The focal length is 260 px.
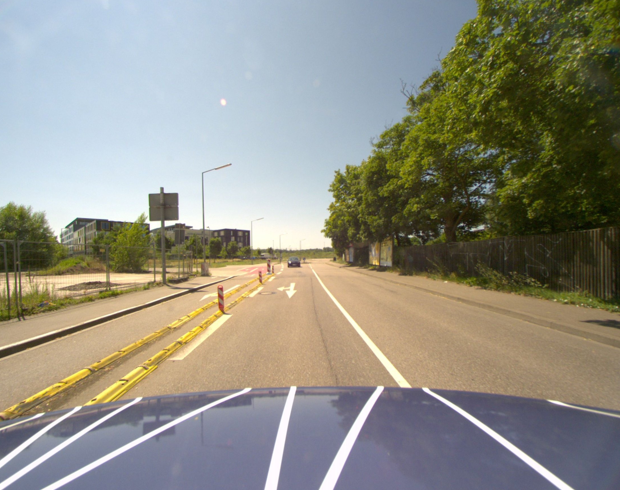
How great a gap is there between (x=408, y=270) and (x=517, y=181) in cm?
1160

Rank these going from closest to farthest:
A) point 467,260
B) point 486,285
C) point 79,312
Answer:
point 79,312 < point 486,285 < point 467,260

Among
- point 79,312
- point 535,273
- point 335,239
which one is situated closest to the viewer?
point 79,312

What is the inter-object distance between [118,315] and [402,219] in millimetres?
14125

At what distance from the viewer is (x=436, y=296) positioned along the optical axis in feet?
31.9

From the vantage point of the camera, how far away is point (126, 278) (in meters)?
19.5

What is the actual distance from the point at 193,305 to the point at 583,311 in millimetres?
11187

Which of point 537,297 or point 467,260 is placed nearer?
point 537,297

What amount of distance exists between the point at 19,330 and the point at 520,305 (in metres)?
13.1

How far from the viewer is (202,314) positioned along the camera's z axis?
7.26m

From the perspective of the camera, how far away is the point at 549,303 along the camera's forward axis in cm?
760

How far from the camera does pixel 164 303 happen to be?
364 inches

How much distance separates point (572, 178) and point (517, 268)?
191 inches

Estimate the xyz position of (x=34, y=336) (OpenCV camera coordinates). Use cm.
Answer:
(-596, 198, 508)

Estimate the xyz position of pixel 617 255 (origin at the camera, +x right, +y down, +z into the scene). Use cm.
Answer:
(747, 27, 681)

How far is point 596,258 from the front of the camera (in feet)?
23.8

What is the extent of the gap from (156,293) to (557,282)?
48.6ft

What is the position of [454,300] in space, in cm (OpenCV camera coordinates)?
(473, 186, 874)

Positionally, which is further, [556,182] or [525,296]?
[525,296]

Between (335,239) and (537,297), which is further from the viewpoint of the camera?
(335,239)

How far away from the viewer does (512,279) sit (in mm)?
9936

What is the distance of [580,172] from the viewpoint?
568cm

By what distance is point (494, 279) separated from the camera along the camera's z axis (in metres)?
9.84
